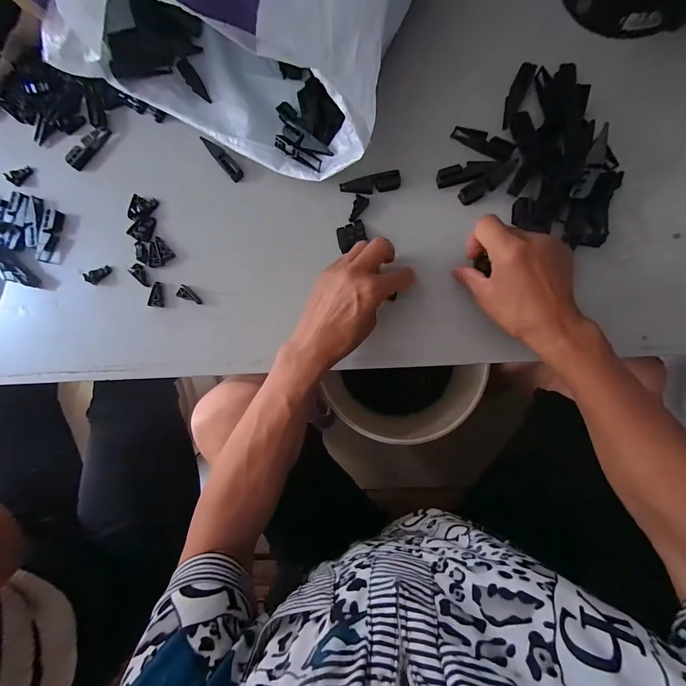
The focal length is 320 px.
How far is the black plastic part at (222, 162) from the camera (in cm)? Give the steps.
Opposite edges: (202, 136), (240, 181)
Real size ≈ 6.9 cm
Size in pixels = √((240 - 202)² + (181 - 136)²) = 59 px
Depth = focal length · real size / size in pixels = 320 · 6.9 / 59 = 37.4 cm
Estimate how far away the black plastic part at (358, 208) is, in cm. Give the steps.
Opposite edges: (363, 195), (353, 222)
Real size ≈ 3.2 cm
Size in pixels = √((363 - 353)² + (222 - 195)²) = 29 px
Depth = focal length · real size / size in pixels = 320 · 3.2 / 29 = 35.3 cm
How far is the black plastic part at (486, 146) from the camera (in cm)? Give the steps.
Opposite edges: (453, 130), (511, 154)
Real size ≈ 6.7 cm
Size in pixels = √((511 - 453)² + (154 - 130)²) = 63 px
Depth = focal length · real size / size in pixels = 320 · 6.7 / 63 = 34.0 cm
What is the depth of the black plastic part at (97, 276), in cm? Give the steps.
Opposite edges: (83, 278), (112, 269)
Real size ≈ 3.7 cm
Size in pixels = √((112 - 83)² + (278 - 269)²) = 30 px
Depth = focal length · real size / size in pixels = 320 · 3.7 / 30 = 39.5 cm
